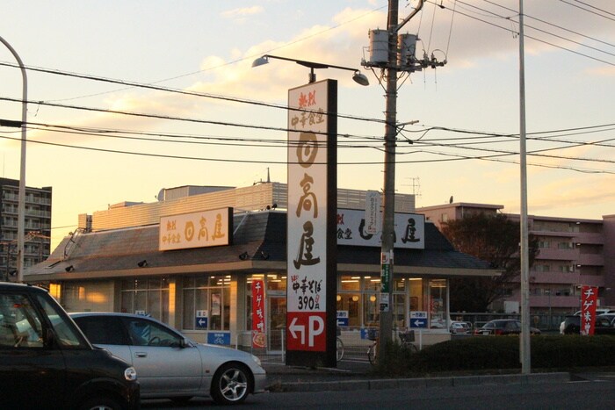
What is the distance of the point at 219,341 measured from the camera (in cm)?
2994

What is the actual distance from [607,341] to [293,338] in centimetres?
929

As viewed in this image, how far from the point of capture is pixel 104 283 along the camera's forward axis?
43.1m

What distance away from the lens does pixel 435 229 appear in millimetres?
40156

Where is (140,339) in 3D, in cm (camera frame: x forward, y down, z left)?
(1435, 213, 266)

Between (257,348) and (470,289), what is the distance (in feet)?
147

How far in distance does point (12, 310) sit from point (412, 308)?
32.0 meters

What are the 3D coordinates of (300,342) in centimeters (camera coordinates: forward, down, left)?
(2419, 369, 20)

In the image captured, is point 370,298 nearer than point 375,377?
No

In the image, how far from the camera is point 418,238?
38031mm

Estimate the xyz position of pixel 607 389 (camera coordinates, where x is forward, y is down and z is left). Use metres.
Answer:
(19.34, 3.95, -6.42)

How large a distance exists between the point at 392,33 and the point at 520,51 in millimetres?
3361

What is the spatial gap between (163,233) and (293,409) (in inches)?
964

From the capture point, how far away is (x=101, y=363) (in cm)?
906

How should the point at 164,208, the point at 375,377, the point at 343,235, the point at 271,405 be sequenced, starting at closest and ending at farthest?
the point at 271,405, the point at 375,377, the point at 343,235, the point at 164,208

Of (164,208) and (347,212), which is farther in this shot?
(164,208)

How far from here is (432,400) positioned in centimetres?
1672

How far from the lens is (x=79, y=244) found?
45500mm

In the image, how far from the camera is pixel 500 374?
73.8 ft

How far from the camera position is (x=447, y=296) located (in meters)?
40.5

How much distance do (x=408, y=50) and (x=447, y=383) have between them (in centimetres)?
854

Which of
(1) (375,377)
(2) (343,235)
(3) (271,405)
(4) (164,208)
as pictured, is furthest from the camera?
(4) (164,208)

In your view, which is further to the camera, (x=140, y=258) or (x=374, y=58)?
(x=140, y=258)
